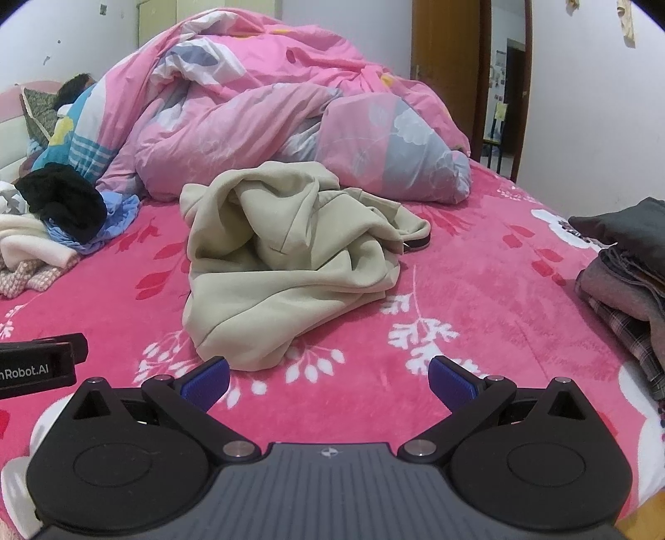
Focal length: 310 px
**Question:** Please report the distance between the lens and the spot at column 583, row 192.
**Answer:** 112.6 cm

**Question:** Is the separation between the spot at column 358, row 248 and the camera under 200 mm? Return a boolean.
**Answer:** false

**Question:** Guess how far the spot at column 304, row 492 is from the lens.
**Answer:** 4.6 cm

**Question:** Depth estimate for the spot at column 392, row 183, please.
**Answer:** 60.9 cm

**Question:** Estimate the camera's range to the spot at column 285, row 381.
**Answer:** 26.3 cm

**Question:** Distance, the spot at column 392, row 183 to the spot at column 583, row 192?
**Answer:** 127.0 cm

